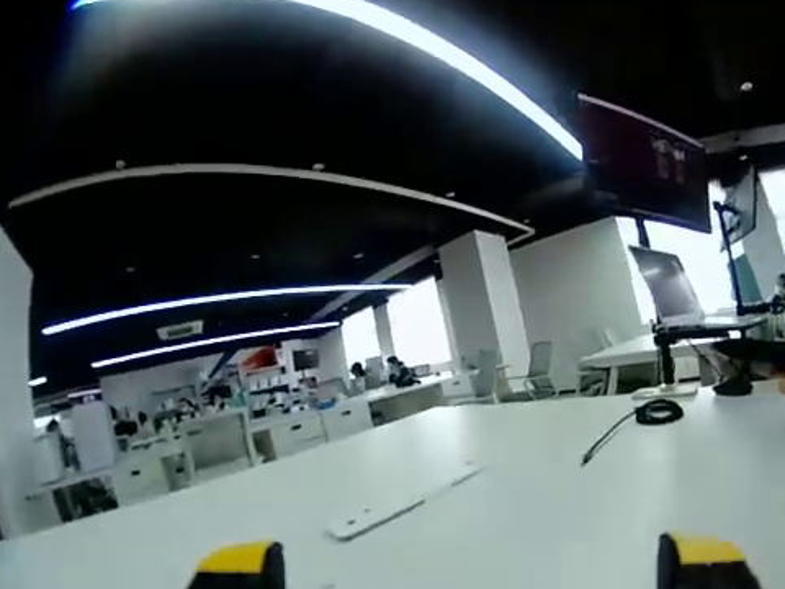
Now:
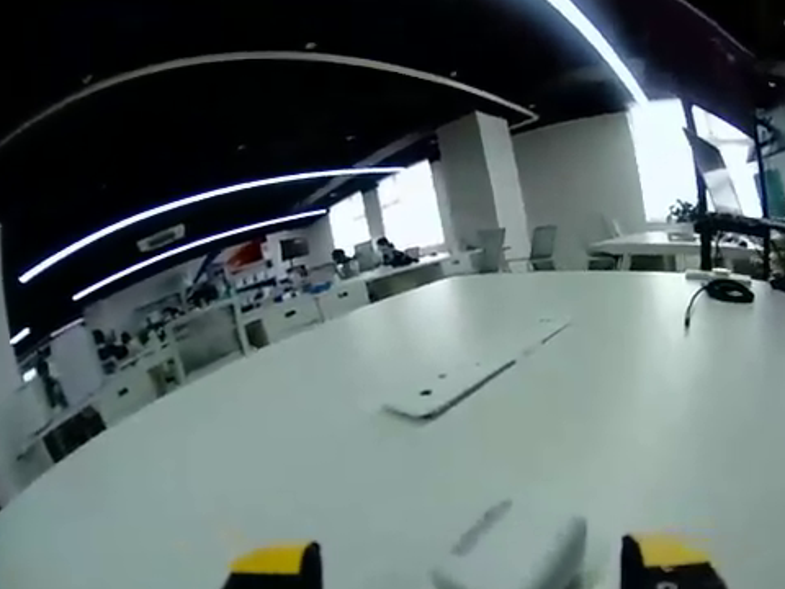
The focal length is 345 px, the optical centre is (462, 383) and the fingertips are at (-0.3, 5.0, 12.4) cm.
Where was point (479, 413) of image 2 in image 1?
[390, 539]
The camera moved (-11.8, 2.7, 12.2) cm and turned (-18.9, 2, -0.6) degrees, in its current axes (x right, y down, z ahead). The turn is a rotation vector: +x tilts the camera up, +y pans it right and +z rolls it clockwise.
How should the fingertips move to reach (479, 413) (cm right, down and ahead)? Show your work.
Same point in image 1: (390, 539)
Lens distortion: too large to triangulate
Depth by eye ≈ 25.8 cm
Right of the camera = (x - centre x) * depth / focal length = (479 - 462) * 25.8 / 345 = 1.3 cm
Down from the camera = (y - centre y) * depth / focal length = (413 - 383) * 25.8 / 345 = 2.2 cm
From the fingertips = (right, down, depth) - fingertips = (1.3, 2.2, 25.8) - (-0.3, 5.0, 12.4) = (1.6, -2.8, 13.4) cm
Between the fingers? no
